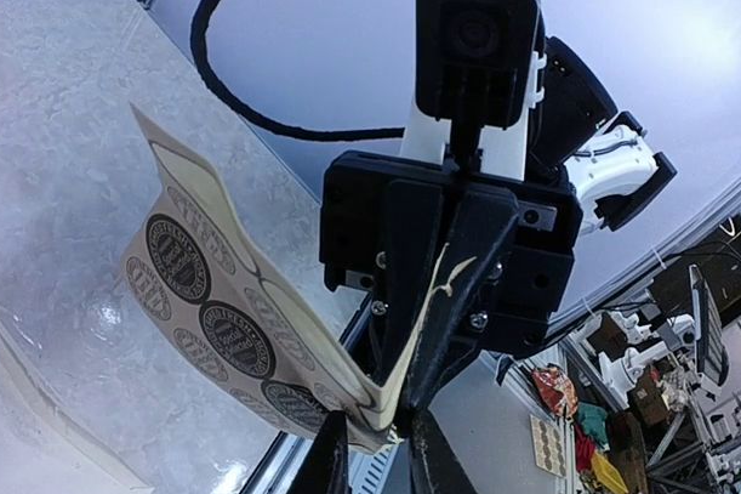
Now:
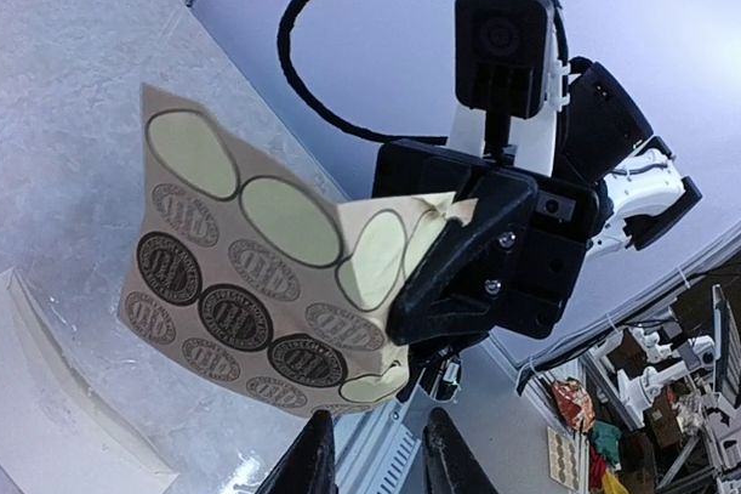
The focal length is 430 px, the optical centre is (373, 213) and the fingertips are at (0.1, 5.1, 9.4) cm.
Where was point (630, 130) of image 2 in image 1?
[592, 108]
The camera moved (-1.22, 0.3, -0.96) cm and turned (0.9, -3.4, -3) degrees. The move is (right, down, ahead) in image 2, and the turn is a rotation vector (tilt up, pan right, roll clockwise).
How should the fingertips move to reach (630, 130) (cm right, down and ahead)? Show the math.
Match in image 1: (592, 108)
Lens distortion: too large to triangulate
Estimated depth ≈ 21.0 cm
Right of the camera ≈ 14.5 cm
Down from the camera ≈ -4.7 cm
Offset = (right, down, depth) − fingertips = (14.5, -4.7, 21.0) − (0.1, 5.1, 9.4) = (14.4, -9.8, 11.6) cm
Is that point where the fingertips would close? no
